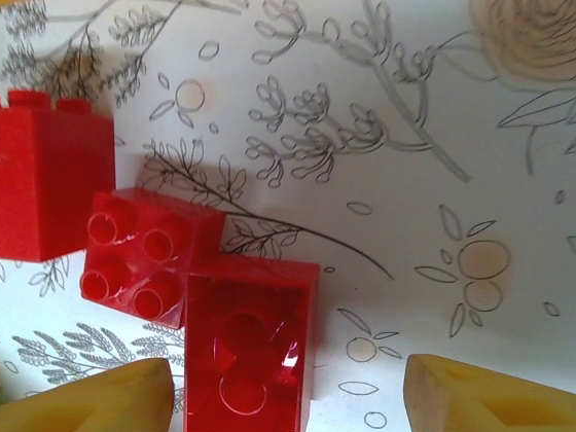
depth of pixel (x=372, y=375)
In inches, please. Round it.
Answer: 5
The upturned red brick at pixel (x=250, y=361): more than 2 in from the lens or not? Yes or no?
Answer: Yes
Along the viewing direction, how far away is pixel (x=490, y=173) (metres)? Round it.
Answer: 0.10
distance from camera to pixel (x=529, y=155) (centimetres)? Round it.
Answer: 10
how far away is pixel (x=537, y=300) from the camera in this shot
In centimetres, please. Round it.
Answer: 11
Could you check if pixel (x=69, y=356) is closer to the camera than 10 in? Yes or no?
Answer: Yes
